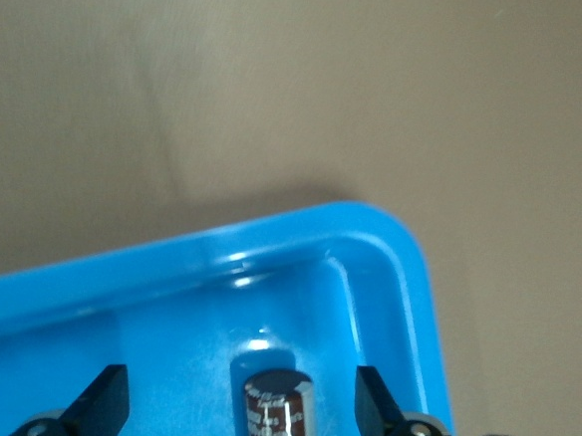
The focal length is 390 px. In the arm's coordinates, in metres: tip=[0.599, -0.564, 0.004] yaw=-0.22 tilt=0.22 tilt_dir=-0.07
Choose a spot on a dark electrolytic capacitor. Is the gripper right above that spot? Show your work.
Dark electrolytic capacitor: pixel (279, 421)
Spot straight below the gripper: (242, 387)
Error right in the picture ≈ 0.012 m
Error up in the picture ≈ -0.007 m
Picture right, in the arm's axes = (cos(yaw), sin(yaw)) = (cos(-0.22), sin(-0.22)) = (0.976, -0.218)
Picture up, in the arm's axes = (-sin(yaw), cos(yaw)) = (0.218, 0.976)
Move = error right × picture right + error up × picture up = 0.012 × (0.976, -0.218) + (-0.007) × (0.218, 0.976) = (0.010, -0.009) m
New position = tip + move = (0.599, -0.564) + (0.010, -0.009) = (0.609, -0.573) m
Length of the move = √(0.010² + (-0.009)²) = 0.013 m
Lined up (within 0.02 m)? 0.013 < 0.02, so yes
